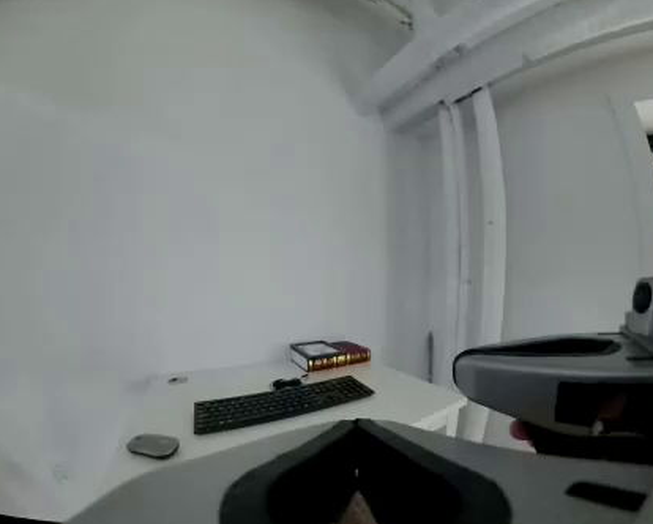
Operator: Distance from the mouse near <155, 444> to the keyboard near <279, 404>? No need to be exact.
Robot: About 28 cm
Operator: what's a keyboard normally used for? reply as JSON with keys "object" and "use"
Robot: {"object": "keyboard", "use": "typing text and commands into a computer"}
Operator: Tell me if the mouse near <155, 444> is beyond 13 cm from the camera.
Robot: Yes
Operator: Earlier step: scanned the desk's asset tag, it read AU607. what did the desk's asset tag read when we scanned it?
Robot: The desk's asset tag read AU607.
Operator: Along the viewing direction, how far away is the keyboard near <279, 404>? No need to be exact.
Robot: About 50 cm
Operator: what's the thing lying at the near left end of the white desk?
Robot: a computer mouse
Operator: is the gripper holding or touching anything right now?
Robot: No, it doesn't appear to be holding or touching anything.
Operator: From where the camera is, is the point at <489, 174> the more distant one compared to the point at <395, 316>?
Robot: No
